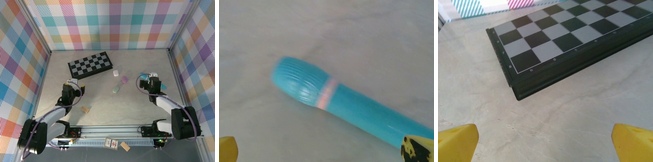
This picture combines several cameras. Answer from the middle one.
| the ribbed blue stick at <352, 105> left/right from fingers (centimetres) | 3.4 to the right |
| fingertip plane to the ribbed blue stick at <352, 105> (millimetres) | 70 |
